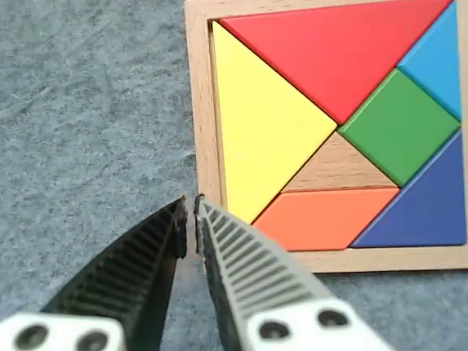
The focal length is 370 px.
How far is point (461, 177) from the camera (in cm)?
15.0
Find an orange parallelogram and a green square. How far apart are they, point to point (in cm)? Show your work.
Orange parallelogram: pixel (321, 216), depth ≈ 15.5 cm
Green square: pixel (399, 123), depth ≈ 15.1 cm
Gap in the image plane ≈ 4.9 cm
Depth gap = 15.5 − 15.1 = 0.4 cm
Distance = √(gap in the image plane² + depth gap²) = √(4.9² + 0.4²) = 4.9 cm
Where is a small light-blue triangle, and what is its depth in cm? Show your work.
Location: (439, 50)
Edge pixels: (398, 63), (458, 61)
Size in pixels = √((458 − 398)² + (63 − 61)²) = 60 px
Actual size ≈ 2.3 cm
Depth = focal length × actual size / size in pixels = 370 × 2.3 / 60 = 14.2 cm
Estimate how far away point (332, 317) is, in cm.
7.6
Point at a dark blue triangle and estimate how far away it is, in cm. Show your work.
Location: (427, 204)
Edge pixels: (403, 187), (462, 243)
Size in pixels = √((462 − 403)² + (243 − 187)²) = 81 px
Actual size ≈ 3.3 cm
Depth = focal length × actual size / size in pixels = 370 × 3.3 / 81 = 15.1 cm
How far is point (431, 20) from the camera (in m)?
0.15
